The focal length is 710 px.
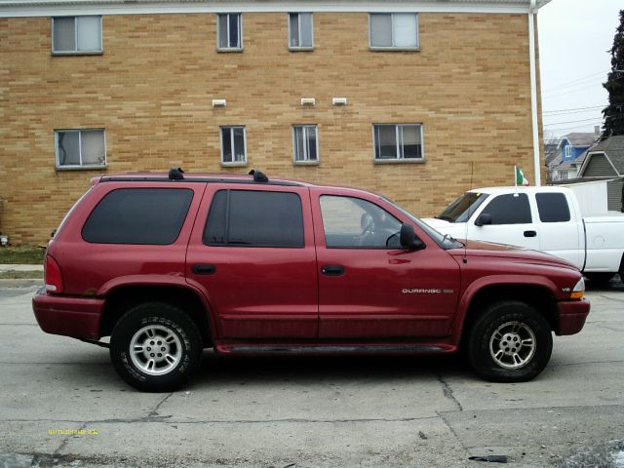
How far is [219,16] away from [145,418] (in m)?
16.5

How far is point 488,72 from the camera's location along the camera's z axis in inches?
808

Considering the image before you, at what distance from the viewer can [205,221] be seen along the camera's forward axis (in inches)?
243

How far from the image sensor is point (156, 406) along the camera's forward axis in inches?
227

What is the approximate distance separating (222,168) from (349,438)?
51.0ft

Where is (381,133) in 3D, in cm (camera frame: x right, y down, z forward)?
(200, -290, 2034)

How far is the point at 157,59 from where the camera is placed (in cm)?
1978

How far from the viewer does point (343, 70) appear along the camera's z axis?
2005cm

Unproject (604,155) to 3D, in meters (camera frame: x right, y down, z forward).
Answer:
(21.44, -5.76, 52.00)

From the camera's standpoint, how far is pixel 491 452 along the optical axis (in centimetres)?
472

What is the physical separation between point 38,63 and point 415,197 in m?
11.2

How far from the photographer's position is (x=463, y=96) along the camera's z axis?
803 inches

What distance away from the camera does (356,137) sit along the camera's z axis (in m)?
20.1

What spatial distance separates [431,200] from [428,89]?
3.19 metres

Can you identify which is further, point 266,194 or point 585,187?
point 585,187

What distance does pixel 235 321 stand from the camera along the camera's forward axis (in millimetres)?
6051

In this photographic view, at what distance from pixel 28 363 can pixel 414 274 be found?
13.4 ft

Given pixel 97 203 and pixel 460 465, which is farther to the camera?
pixel 97 203

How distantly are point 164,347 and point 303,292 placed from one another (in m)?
1.29

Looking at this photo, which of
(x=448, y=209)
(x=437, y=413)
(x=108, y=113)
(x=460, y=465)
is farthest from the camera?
(x=108, y=113)

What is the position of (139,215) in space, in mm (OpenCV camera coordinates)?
(-1506, -158, 6199)

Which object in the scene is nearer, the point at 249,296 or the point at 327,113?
the point at 249,296

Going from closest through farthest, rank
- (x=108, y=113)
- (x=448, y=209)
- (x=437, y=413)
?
(x=437, y=413), (x=448, y=209), (x=108, y=113)
